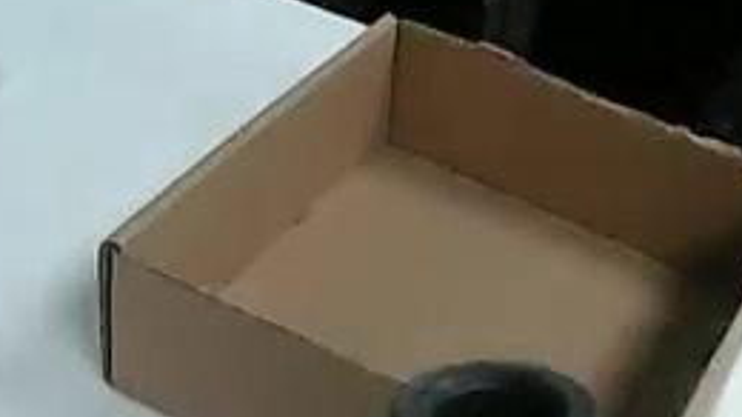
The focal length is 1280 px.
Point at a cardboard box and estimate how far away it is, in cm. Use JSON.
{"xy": [432, 207], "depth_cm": 43.7}
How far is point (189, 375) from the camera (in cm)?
32.5
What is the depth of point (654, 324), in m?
0.412
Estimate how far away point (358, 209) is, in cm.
42.8
